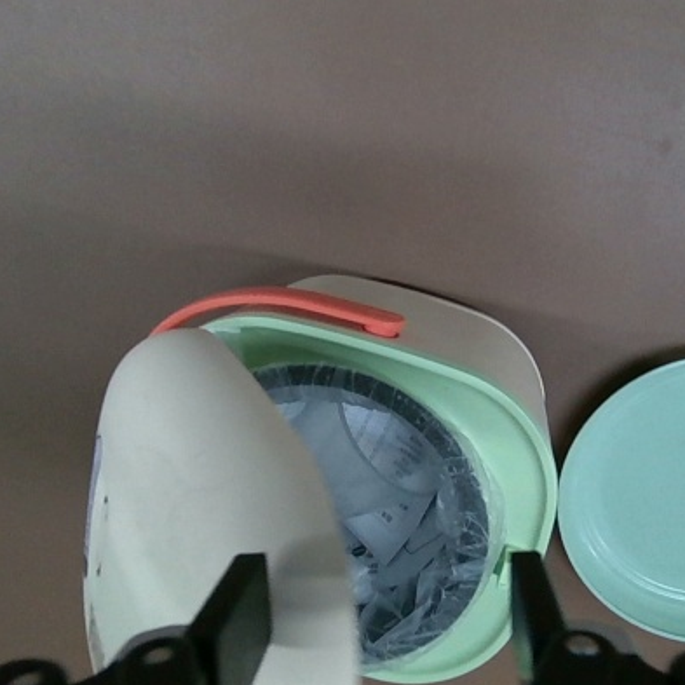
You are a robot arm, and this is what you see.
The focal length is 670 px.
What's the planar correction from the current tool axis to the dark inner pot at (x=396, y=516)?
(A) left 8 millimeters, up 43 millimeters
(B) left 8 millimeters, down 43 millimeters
(B) left 8 millimeters, down 43 millimeters
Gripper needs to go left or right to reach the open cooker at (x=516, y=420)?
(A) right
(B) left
(A) right
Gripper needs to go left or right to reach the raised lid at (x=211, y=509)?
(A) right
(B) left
(B) left
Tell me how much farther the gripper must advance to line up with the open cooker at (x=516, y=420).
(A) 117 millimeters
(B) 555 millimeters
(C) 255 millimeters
(A) 117 millimeters
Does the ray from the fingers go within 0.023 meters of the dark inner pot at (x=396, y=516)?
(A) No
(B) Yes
(A) No
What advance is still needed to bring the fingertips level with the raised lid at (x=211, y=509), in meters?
0.018 meters
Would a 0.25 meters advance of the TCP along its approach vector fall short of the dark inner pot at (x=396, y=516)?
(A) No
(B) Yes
(A) No
